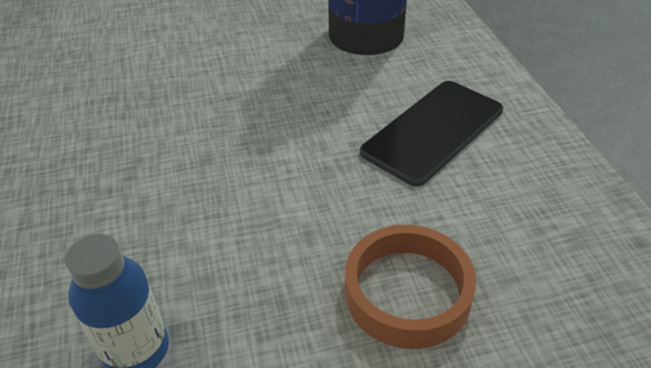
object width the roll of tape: 9.0 cm
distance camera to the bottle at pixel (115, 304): 35.2 cm
